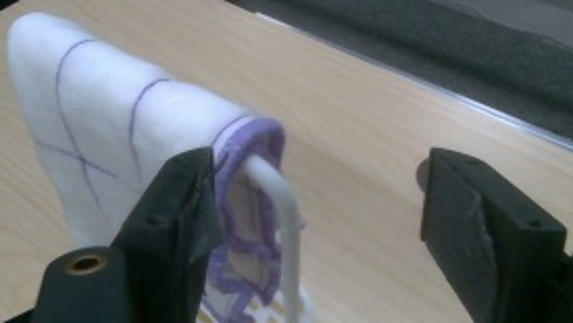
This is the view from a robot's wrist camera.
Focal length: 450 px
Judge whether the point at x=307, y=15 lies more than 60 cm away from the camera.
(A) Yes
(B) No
A

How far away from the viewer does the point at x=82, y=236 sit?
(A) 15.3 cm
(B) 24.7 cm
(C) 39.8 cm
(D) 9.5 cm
B

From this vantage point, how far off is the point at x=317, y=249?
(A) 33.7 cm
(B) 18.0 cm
A

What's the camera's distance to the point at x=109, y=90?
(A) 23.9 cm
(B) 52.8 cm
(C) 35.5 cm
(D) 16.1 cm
D

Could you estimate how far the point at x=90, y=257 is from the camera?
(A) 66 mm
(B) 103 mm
A

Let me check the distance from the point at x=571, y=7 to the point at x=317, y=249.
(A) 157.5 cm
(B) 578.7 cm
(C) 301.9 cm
A

